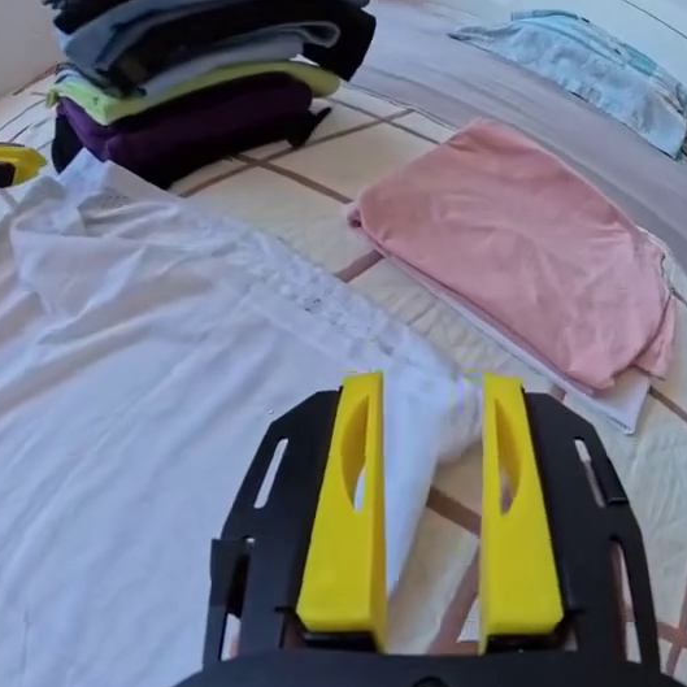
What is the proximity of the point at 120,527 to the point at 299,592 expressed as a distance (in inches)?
6.13

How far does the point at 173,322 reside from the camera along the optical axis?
0.232 metres

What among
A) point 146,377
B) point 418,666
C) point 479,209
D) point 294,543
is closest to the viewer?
point 418,666

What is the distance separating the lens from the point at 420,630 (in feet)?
0.454

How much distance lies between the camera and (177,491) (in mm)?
173

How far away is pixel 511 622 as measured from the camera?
0.148 ft

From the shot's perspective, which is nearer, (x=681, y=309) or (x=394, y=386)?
(x=394, y=386)

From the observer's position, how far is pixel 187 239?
27.9 cm

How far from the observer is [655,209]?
43.7cm

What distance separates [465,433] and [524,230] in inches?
7.25

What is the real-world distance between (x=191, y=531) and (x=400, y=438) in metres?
0.121

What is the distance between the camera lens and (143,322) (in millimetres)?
230

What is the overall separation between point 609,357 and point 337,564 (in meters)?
0.239

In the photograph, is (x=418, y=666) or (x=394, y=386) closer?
(x=418, y=666)

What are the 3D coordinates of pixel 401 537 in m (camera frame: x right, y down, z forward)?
(0.026, 0.094, 0.160)

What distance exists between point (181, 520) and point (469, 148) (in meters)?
0.374

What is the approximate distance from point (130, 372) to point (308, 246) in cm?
15.1

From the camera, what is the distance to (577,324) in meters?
0.224

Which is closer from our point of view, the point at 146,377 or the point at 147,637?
the point at 147,637

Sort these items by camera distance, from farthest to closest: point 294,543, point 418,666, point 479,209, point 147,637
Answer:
point 479,209
point 147,637
point 294,543
point 418,666

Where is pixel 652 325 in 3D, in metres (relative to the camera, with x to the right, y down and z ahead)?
(0.234, -0.027, 0.216)

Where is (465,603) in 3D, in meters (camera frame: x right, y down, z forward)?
(0.057, 0.131, 0.145)

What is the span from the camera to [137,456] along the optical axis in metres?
0.182
